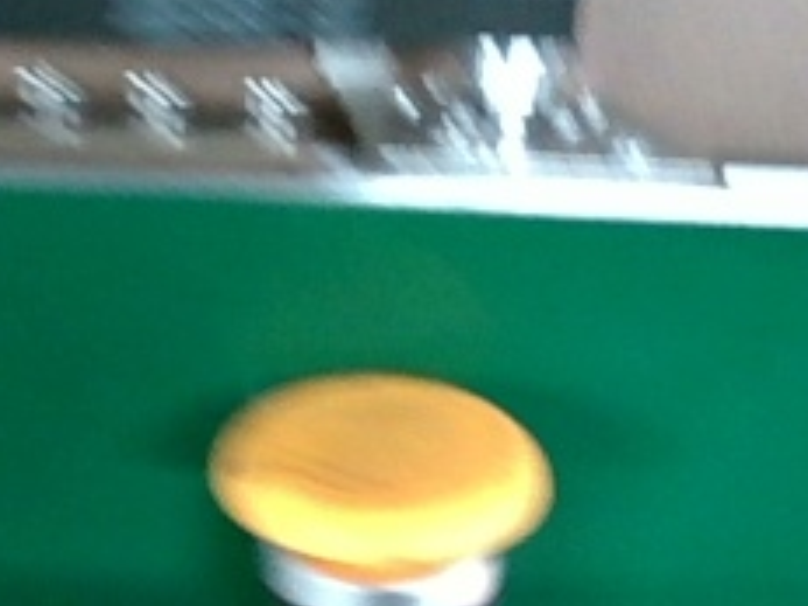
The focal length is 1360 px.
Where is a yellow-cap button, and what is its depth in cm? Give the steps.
Position in the image: (379, 474)
Edge pixels: (211, 478), (550, 478)
Span in the image = 550 - 211 = 339 px
Real span: about 4.5 cm
Depth = focal length * real span / span in the image = 1360 * 4.5 / 339 = 18.1 cm
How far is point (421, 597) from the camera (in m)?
0.176
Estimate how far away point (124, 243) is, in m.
0.173
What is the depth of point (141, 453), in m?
0.183
